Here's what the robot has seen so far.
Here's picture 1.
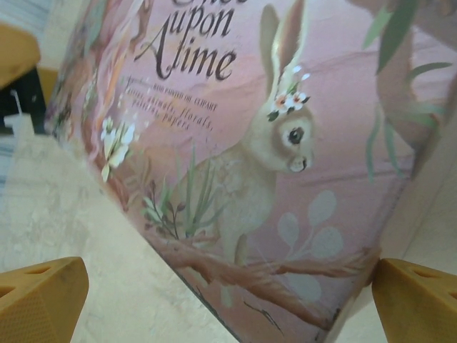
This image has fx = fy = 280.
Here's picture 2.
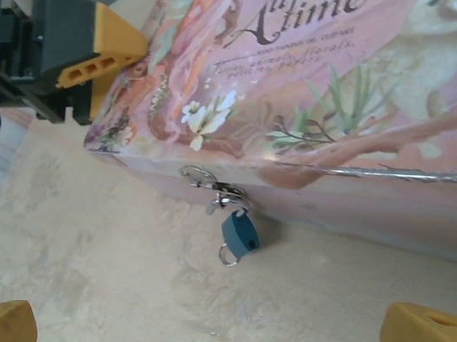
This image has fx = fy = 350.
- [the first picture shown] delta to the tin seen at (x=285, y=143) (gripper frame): 15 mm to the right, 45 mm up, 2 mm forward
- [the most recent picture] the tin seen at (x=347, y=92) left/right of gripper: right
